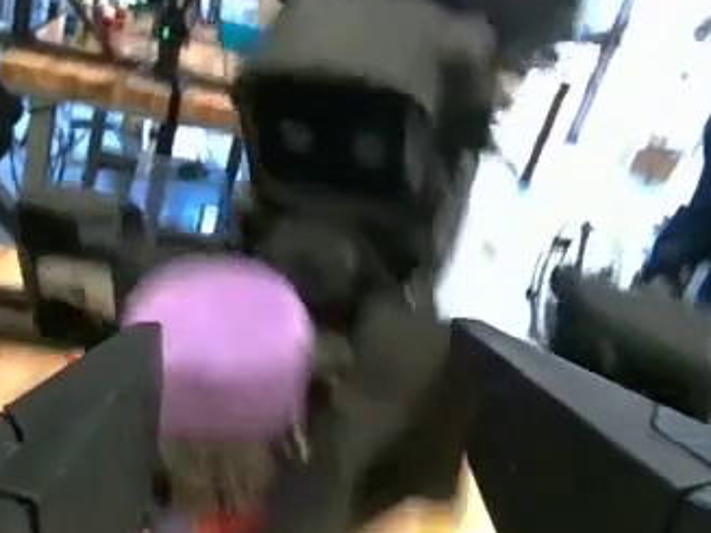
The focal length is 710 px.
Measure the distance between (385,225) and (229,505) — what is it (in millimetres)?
89

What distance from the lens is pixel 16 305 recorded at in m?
0.681

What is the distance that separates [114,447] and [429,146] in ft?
0.413

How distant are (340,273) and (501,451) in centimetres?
9.2

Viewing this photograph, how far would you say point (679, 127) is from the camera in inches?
183.64

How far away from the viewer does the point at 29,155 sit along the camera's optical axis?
160.0 cm

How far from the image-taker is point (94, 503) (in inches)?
2.78

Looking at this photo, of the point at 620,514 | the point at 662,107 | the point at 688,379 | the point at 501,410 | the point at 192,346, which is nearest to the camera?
the point at 620,514

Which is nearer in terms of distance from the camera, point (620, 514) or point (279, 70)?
point (620, 514)

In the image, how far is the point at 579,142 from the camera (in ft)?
16.149

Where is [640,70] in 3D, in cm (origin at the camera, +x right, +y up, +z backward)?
(175.1, 122.5, -462.7)

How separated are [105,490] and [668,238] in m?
4.042

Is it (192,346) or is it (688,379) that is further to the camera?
(688,379)

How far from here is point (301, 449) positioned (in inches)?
5.15

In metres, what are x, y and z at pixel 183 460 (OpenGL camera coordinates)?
(-0.030, -0.033, -0.121)

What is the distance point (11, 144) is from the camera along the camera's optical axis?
1700 mm

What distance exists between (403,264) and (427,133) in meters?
0.034

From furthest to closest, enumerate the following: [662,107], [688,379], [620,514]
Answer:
[662,107]
[688,379]
[620,514]

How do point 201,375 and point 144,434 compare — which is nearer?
point 144,434

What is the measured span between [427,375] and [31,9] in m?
1.843

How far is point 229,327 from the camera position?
0.121 metres

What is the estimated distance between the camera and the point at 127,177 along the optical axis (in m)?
2.923

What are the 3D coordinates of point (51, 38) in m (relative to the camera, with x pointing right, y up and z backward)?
(-0.759, 0.571, -1.657)
